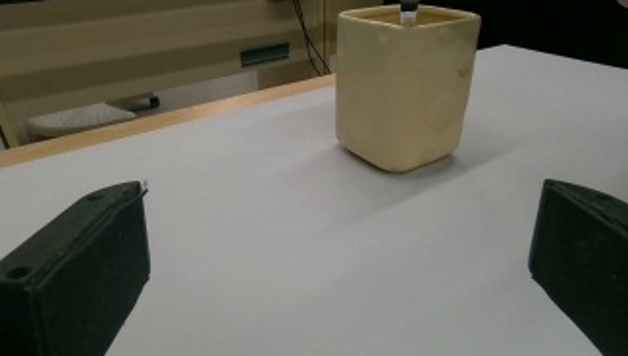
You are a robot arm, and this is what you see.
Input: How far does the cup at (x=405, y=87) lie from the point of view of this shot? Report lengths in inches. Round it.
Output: Approx. 11 inches
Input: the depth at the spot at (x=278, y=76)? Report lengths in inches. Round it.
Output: Approx. 69 inches
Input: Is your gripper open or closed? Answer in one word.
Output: Open
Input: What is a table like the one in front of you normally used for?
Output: Putting things on or working at
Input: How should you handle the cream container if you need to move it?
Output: Grip it firmly by its sides and keep it upright so that nothing inside falls out.
